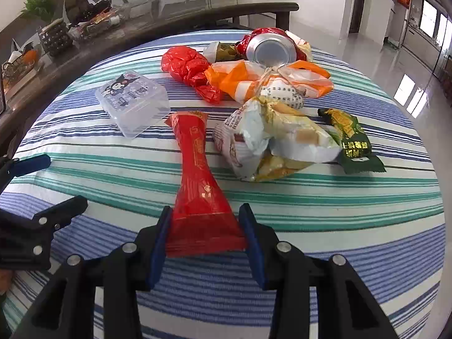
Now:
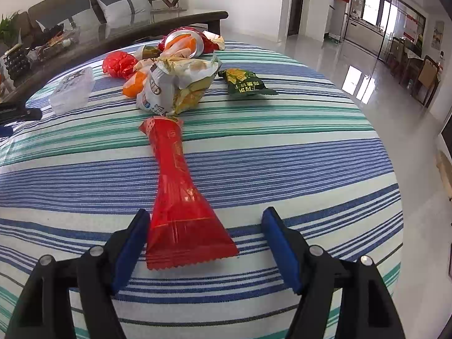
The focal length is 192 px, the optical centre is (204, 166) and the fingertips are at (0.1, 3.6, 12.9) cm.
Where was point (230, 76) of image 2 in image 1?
[337, 124]
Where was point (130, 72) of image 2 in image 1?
[201, 82]
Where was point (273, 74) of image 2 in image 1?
[368, 117]
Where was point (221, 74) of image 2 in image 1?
[321, 112]
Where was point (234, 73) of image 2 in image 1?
[341, 120]
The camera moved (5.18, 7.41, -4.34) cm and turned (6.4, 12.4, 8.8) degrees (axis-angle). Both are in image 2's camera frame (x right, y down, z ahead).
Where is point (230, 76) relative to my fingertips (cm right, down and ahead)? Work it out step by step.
In image 1: (337, 124)
Lens distortion: significant, but it mostly cancels in the depth
Without the rotation = (337, 124) rotated by (-6.4, -12.4, -8.8) degrees = (276, 135)
Shift in y = 135 - 76 = 59 px
Pixels from centre = 135 - 166 = -31 px
Depth = (focal length * move down - pixels from centre * move ahead) / shift = (192 * 7.41 - (-31) * (-4.34)) / 59 = (1422.72 - 134.54) / 59 = 1288.18 / 59 = 21.8 cm
Right of the camera ≈ 3.3 cm
Down from the camera ≈ -11.2 cm
From the fingertips = (right, down, depth) - fingertips = (3.3, -11.2, 21.8) - (0.1, 3.6, 12.9) = (3.2, -14.8, 8.9) cm
Would the fingertips close on that exact spot? no
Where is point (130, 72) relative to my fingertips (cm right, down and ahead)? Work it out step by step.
In image 1: (201, 82)
Lens distortion: too large to triangulate
Depth by eye ≈ 24.9 cm
Right of the camera ≈ -11.2 cm
Down from the camera ≈ -14.2 cm
From the fingertips = (right, down, depth) - fingertips = (-11.2, -14.2, 24.9) - (0.1, 3.6, 12.9) = (-11.3, -17.8, 12.0) cm
Would the fingertips close on that exact spot? no
